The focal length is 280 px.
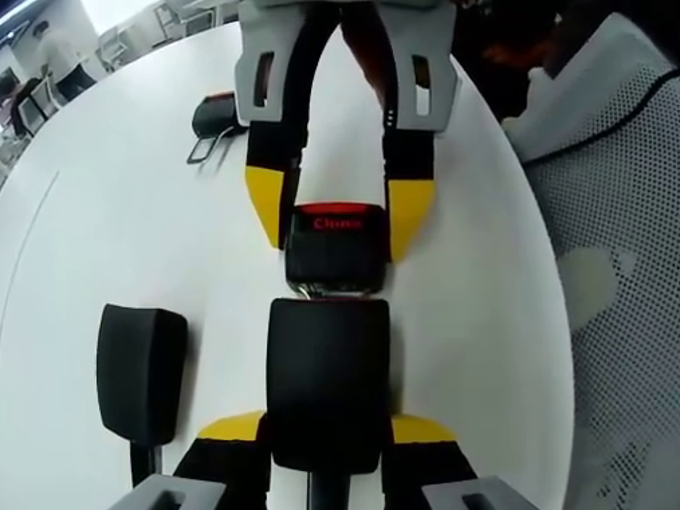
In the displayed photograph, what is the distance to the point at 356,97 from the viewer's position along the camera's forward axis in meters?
0.224

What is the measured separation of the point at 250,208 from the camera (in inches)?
6.80

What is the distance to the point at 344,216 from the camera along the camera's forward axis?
0.137 m

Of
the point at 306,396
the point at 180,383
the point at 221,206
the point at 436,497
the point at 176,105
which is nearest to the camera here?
the point at 436,497

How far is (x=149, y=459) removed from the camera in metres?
0.096

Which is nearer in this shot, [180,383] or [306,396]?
[306,396]

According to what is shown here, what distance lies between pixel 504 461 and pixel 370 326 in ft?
0.348

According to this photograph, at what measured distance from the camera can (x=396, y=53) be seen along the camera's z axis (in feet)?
0.317

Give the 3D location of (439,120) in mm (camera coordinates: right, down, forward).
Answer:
(44, -60, 110)

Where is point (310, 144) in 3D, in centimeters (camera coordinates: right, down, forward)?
(-2.1, -8.2, 19.7)

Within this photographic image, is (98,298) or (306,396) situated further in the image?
(98,298)

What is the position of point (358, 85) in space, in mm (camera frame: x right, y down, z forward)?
(20, -161, 235)

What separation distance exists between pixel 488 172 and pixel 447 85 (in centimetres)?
9.9

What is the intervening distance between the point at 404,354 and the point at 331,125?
17.2 cm

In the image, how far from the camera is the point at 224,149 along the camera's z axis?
0.665 feet

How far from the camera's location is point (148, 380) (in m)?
0.102

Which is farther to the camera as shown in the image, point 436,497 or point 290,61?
point 290,61

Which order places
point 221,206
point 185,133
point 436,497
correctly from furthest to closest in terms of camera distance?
point 185,133
point 221,206
point 436,497

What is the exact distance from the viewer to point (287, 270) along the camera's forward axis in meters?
0.134

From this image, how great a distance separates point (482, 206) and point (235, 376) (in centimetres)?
17.6

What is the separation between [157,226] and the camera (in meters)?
0.173

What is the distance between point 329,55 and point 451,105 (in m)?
0.244

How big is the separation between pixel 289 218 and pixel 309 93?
6.8 cm
